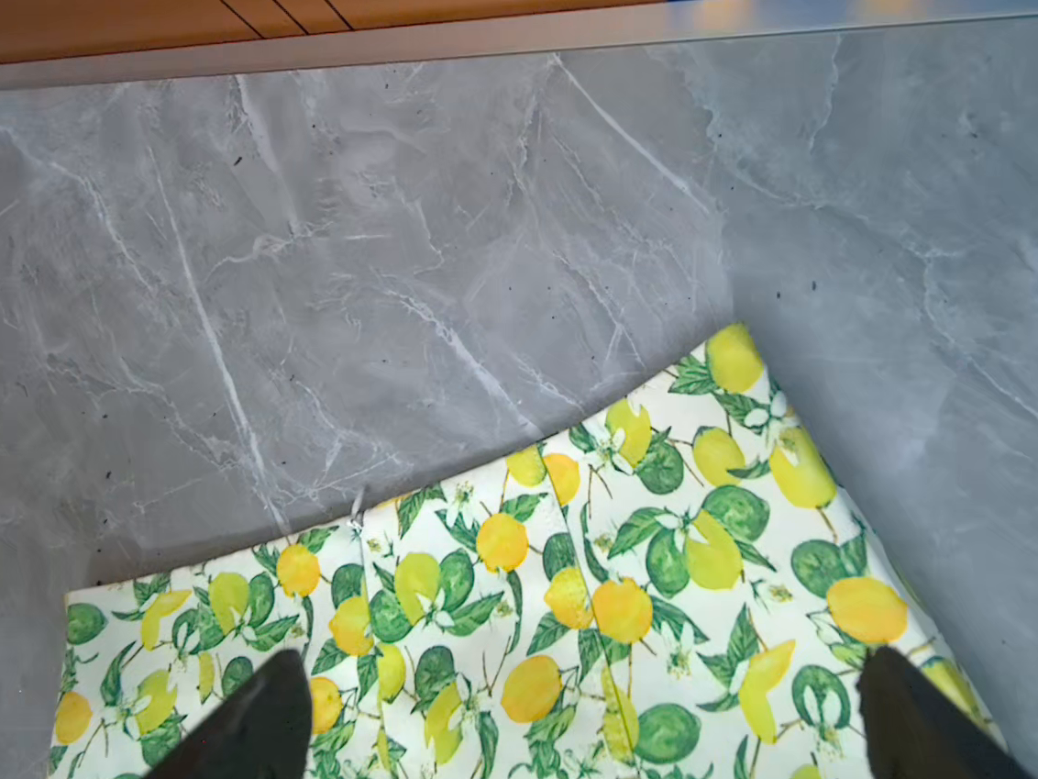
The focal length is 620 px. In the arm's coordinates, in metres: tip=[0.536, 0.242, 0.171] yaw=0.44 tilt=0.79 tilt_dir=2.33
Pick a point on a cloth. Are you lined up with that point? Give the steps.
Cloth: pixel (582, 633)
Spot straight below the gripper: (704, 593)
Gap right in the image ≈ -0.047 m
Gap up in the image ≈ -0.015 m
Image right, in the arm's axes = (cos(yaw), sin(yaw)) = (cos(0.44), sin(0.44)) = (0.905, 0.426)
Image up, in the arm's axes = (-sin(yaw), cos(yaw)) = (-0.426, 0.905)
Move = gap right × image right + gap up × image up = -0.047 × (0.905, 0.426) + (-0.015) × (-0.426, 0.905) = (-0.036, -0.034) m
Goal = tip + move = (0.536, 0.242) + (-0.036, -0.034) = (0.500, 0.208) m
Length of the move = √((-0.036)² + (-0.034)²) = 0.050 m
Lined up (within 0.02 m)? 0.050 ≥ 0.02, so no
